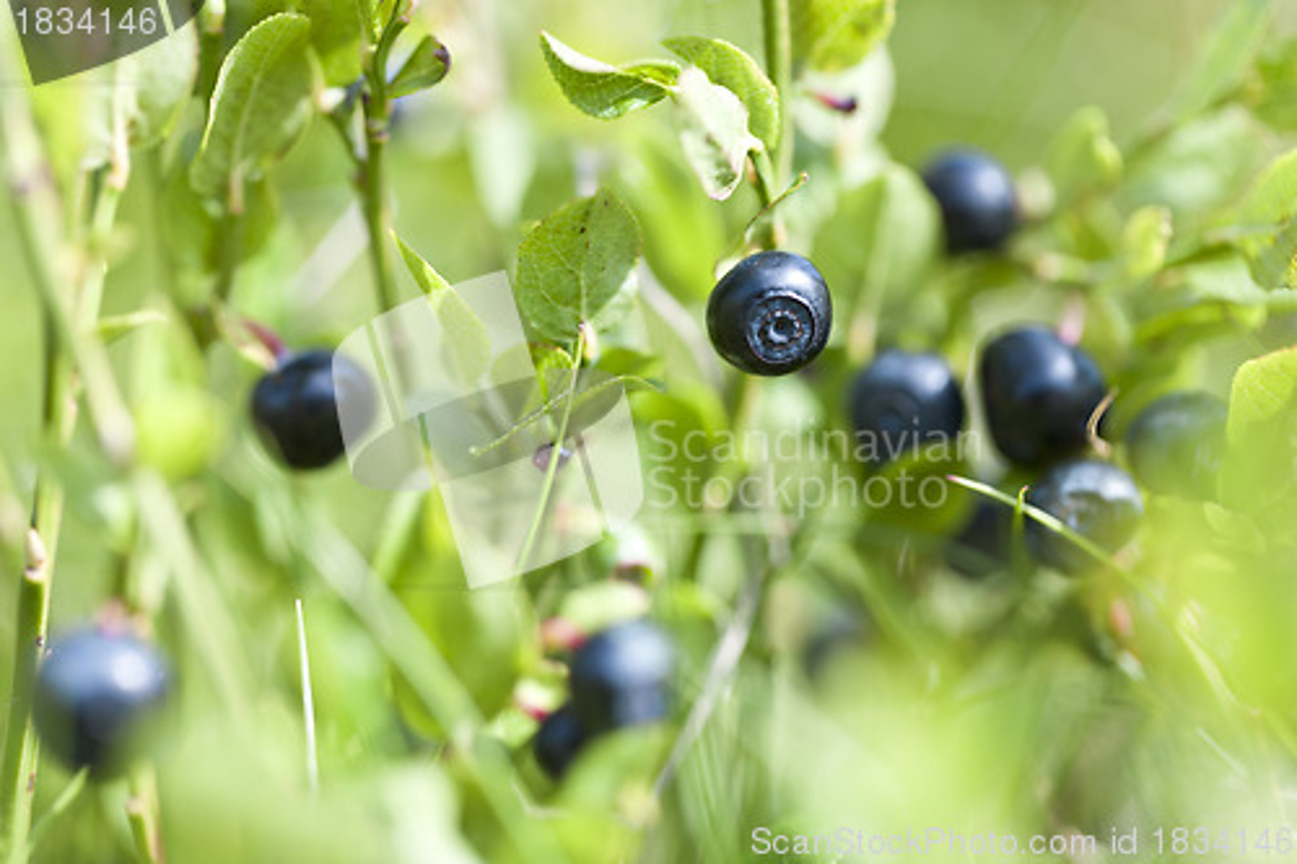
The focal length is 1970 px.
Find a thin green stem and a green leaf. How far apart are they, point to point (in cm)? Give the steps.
Thin green stem: at (380, 164), depth ≈ 11.9 cm
Green leaf: at (255, 105), depth ≈ 11.6 cm
Gap across the image ≈ 0.8 cm
Depth gap = 11.9 − 11.6 = 0.3 cm
Distance = √(gap across the image² + depth gap²) = √(0.8² + 0.3²) = 0.9 cm
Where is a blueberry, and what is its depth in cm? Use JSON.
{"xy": [99, 699], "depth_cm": 11.8}
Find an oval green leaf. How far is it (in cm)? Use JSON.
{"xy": [577, 265], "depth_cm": 11.2}
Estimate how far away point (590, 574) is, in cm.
14.0
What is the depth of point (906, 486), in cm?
13.4
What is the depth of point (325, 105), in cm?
11.9
